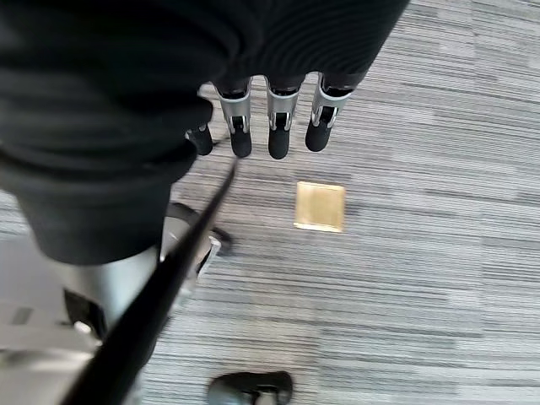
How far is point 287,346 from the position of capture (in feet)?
1.799

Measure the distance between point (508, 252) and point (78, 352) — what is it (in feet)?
2.702

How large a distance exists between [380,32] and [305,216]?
0.532 m

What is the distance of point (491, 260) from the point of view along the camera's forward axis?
0.609 m

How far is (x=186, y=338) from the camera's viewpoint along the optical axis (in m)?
0.530

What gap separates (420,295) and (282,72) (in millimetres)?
659

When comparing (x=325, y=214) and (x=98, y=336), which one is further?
(x=325, y=214)

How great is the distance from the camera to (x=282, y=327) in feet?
1.814

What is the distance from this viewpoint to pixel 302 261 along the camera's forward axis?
57.7 cm

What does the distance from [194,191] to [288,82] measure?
46.8 centimetres

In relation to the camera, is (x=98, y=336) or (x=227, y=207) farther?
(x=227, y=207)

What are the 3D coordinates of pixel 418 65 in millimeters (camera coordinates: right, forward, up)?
(400, 659, 371)

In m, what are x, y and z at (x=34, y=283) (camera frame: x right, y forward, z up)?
(-0.151, 0.181, -0.046)

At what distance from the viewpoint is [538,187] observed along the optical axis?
0.636 metres

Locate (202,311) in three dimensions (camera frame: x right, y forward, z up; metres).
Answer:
(-0.111, 0.542, -0.195)

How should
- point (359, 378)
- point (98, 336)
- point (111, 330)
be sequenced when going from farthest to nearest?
point (359, 378) → point (98, 336) → point (111, 330)

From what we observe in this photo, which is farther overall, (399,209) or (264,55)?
(399,209)

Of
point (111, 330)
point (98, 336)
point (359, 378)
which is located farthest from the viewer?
point (359, 378)

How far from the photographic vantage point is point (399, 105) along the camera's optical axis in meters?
0.643

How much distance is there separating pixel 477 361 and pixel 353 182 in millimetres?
471

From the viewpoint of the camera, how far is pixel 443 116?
0.645 m

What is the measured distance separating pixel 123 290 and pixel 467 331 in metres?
0.750

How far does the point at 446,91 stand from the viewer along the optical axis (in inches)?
25.74
